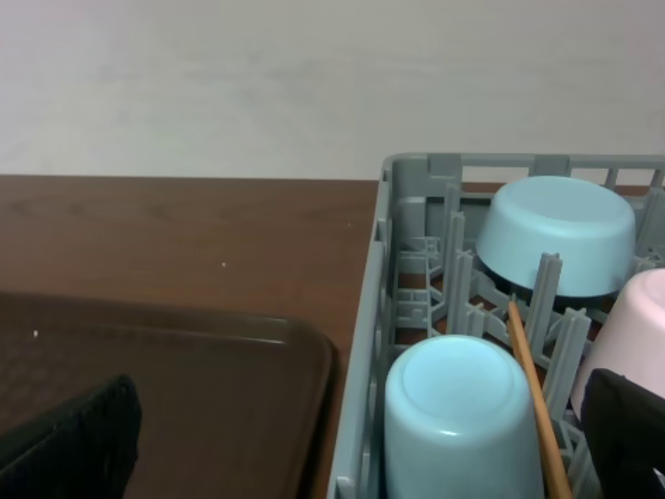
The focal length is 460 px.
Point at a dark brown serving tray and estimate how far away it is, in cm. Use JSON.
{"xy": [9, 352], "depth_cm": 34.6}
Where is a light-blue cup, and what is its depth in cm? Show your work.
Position in the image: (461, 437)
Endpoints: (385, 417), (533, 417)
Span in pixels = 533 - 385 = 148 px
Real span ~ 5.5 cm
Distance = focal length * real span / span in pixels = 460 * 5.5 / 148 = 17.1 cm
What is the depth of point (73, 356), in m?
0.340
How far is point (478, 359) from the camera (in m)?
0.181
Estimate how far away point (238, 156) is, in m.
0.614
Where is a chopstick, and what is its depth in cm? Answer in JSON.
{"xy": [553, 464], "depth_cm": 23.1}
